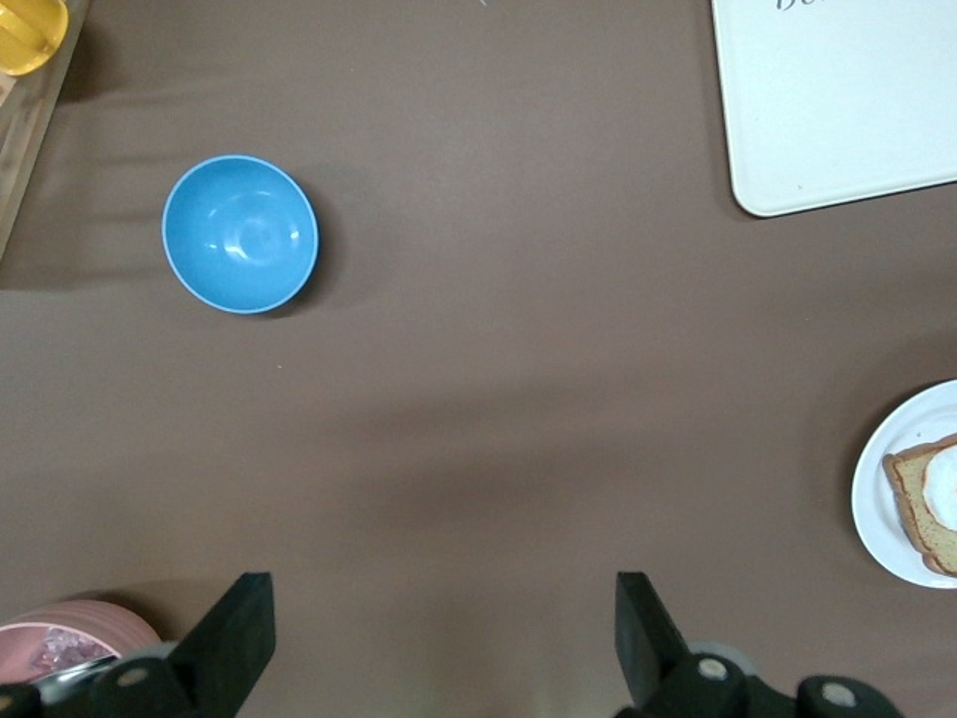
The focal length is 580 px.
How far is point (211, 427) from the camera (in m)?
0.58
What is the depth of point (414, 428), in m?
0.59
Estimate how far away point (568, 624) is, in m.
0.62
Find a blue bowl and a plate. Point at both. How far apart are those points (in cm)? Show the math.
Blue bowl: pixel (241, 231), depth ≈ 54.2 cm
Plate: pixel (924, 418), depth ≈ 57.9 cm
Gap across the image ≈ 69.6 cm
Depth gap = 57.9 - 54.2 = 3.7 cm
Distance = √(gap across the image² + depth gap²) = √(69.6² + 3.7²) = 69.7 cm
